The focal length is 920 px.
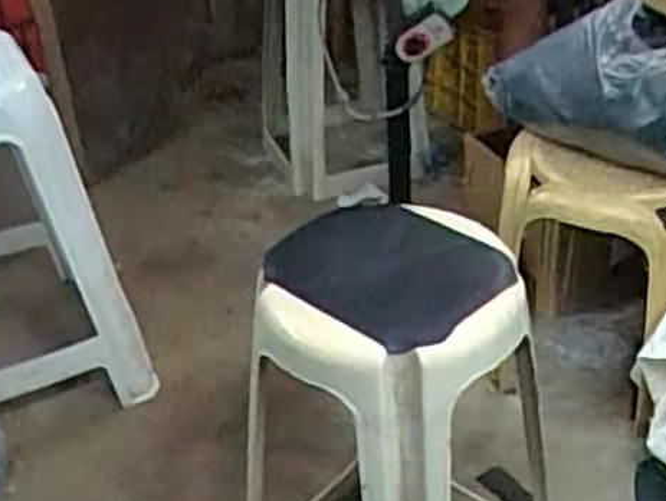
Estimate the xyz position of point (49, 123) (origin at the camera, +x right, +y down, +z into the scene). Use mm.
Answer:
(-450, -202, 1461)

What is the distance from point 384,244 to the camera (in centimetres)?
110.8

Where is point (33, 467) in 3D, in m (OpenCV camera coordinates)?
(-0.519, 0.376, 1.574)

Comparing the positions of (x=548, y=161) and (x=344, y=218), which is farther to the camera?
(x=548, y=161)

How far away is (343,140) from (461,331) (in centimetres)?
165.1

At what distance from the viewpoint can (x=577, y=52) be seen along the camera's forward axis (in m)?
1.445

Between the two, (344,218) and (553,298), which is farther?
(553,298)

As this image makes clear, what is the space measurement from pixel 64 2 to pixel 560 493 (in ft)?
5.516

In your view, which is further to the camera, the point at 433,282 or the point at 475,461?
the point at 475,461

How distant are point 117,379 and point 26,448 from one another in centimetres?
20.9

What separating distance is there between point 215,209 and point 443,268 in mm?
1306

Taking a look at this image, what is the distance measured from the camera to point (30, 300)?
192.1 centimetres

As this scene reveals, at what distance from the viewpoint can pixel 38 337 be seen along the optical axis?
188.1cm

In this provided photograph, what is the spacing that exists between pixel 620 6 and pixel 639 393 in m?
0.592

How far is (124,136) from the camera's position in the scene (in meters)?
2.499

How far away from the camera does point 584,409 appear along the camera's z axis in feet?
5.043

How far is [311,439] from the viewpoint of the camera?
4.950 feet

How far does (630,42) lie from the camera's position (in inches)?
52.35

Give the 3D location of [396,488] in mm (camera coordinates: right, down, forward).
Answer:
(67, 252, 962)

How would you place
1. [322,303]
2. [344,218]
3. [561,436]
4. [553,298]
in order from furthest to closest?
[553,298] > [561,436] > [344,218] > [322,303]

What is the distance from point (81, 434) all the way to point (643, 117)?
1099 mm

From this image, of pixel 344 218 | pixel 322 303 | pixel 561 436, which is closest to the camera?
pixel 322 303

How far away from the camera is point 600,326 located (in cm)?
170.9
